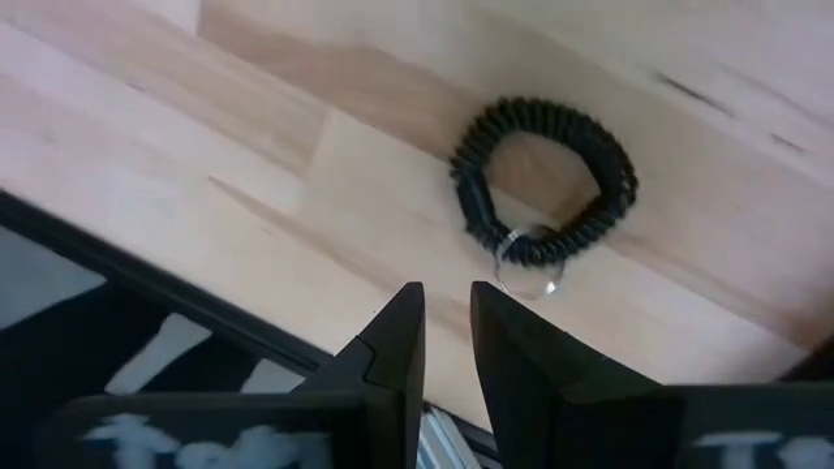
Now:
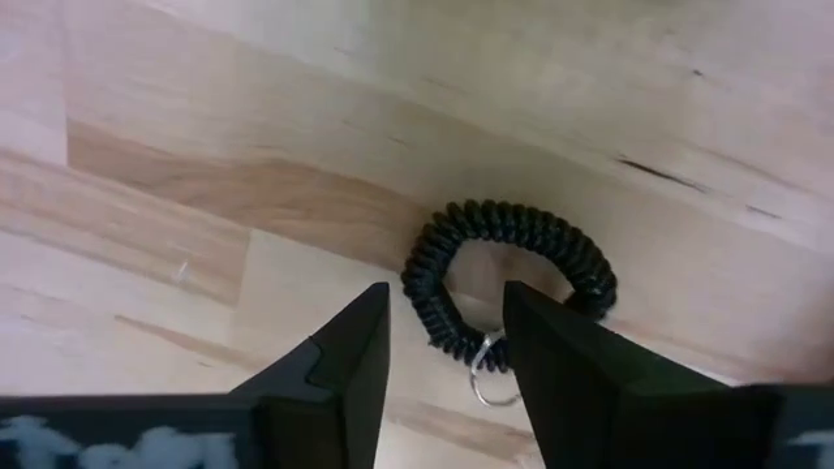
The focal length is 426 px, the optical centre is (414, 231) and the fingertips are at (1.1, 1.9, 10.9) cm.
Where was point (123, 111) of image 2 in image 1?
out of view
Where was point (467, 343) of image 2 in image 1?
[496, 234]
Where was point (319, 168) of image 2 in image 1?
[396, 56]
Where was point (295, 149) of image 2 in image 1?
[379, 36]
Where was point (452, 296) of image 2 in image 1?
[490, 188]
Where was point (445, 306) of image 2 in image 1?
[482, 198]
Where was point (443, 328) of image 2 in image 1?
[478, 217]
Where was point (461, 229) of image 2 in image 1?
[508, 121]
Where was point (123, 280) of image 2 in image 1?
[219, 144]
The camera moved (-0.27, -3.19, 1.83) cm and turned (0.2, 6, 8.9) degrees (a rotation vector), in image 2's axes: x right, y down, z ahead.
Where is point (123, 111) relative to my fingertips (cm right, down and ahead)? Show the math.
Same point in image 1: out of view, so can't triangulate
Depth ~ 9.7 cm
Right of the camera ~ -6.8 cm
Down from the camera ~ -2.8 cm
Offset = (right, down, depth) - fingertips = (-6.8, -2.8, 9.7) - (1.1, 1.9, 10.9) = (-7.9, -4.7, -1.2) cm
Would closing now pinch that exact spot? no
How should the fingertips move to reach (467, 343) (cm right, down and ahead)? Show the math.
Same point in image 1: (496, 234)
Lens distortion: small
Corrected for the turn = (496, 234) rotated by (-0.2, -6, -8.9) degrees = (450, 226)
Parallax in y = 226 - 343 = -117 px
Pixels from centre = 226 - 231 = -5 px
Depth = (focal length * move down - pixels from centre * move ahead) / parallax = (426 * (-3.19) - (-5) * 1.83) / (-117) = (-1358.94 - (-9.15)) / (-117) = -1349.79 / (-117) = 11.5 cm
Right of the camera = (x - centre x) * depth / focal length = (467 - 414) * 11.5 / 426 = 1.4 cm
Down from the camera = (y - centre y) * depth / focal length = (343 - 231) * 11.5 / 426 = 3.0 cm
Offset = (right, down, depth) - fingertips = (1.4, 3.0, 11.5) - (1.1, 1.9, 10.9) = (0.3, 1.1, 0.6) cm
Would closing now pinch that exact spot? maybe
